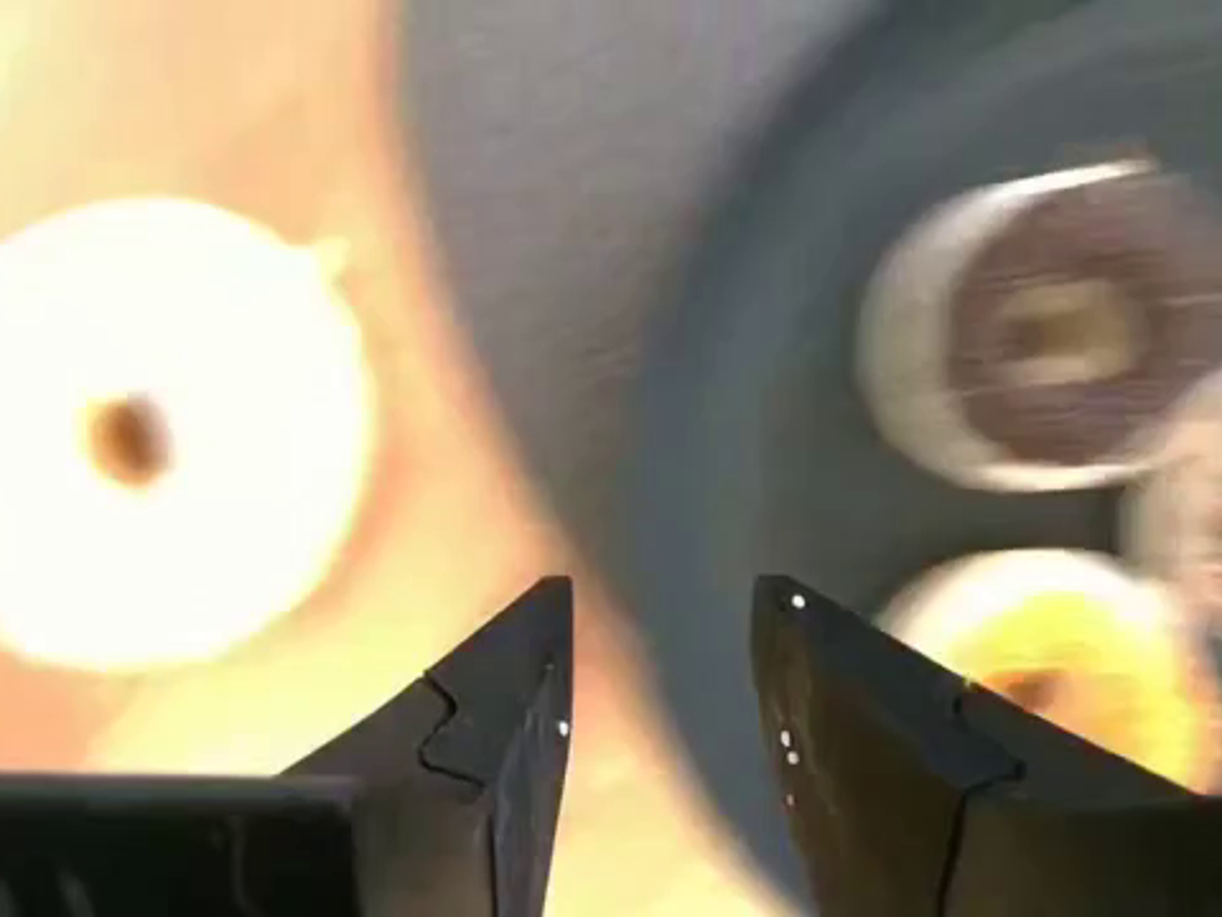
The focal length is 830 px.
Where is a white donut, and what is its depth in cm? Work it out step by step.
Position in the image: (115, 548)
Opposite edges: (127, 199), (127, 668)
Apparent size = 668 - 199 = 469 px
Actual size ~ 9.1 cm
Distance from the camera = focal length * actual size / apparent size = 830 * 9.1 / 469 = 16.1 cm
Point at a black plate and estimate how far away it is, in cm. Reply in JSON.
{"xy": [976, 92], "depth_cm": 14.1}
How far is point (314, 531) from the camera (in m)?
0.159
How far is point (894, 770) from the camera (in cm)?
6.6
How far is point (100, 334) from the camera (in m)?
0.160
